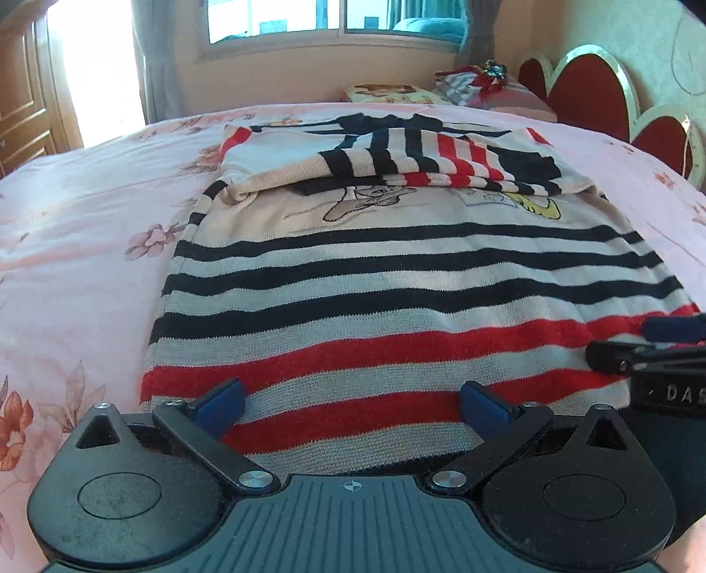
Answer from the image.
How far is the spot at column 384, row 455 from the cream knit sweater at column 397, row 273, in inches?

4.4 in

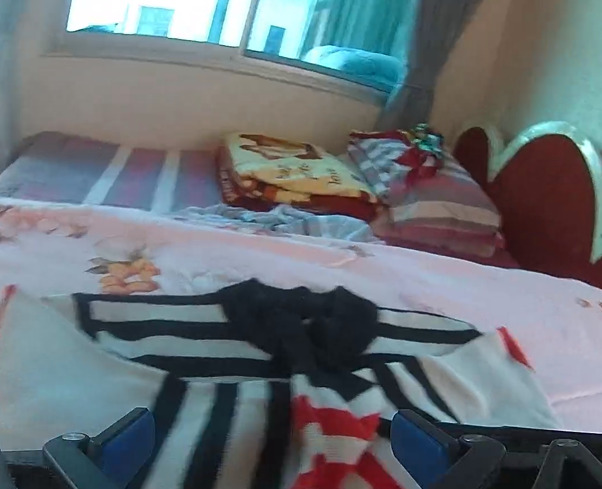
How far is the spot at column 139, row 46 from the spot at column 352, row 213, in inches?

45.6 in

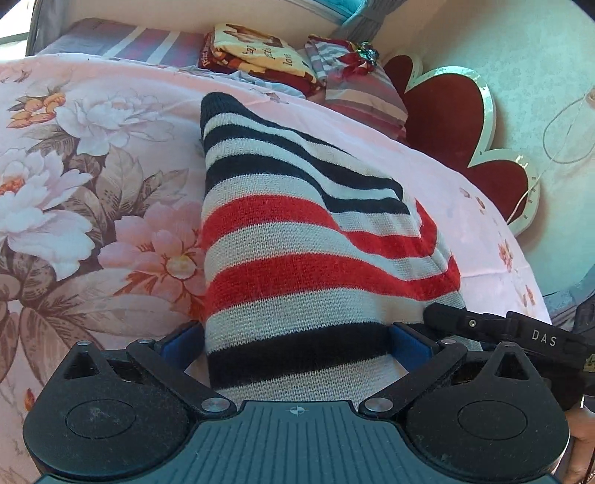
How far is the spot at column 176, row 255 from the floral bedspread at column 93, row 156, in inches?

4.3 in

